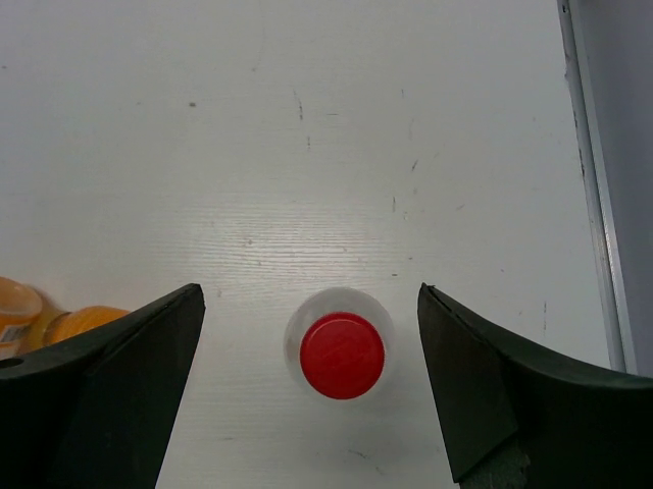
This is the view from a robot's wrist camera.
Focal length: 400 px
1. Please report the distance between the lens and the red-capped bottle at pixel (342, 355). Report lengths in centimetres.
About 15 cm from the camera.
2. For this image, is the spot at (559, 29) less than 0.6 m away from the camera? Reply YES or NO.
YES
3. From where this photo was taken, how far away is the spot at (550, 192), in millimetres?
Close to 389 mm.
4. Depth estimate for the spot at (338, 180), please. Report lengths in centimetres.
I'd say 39 cm.
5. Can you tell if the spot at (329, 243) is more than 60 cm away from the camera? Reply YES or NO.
NO
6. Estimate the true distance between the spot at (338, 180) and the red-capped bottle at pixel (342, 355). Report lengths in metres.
0.27 m
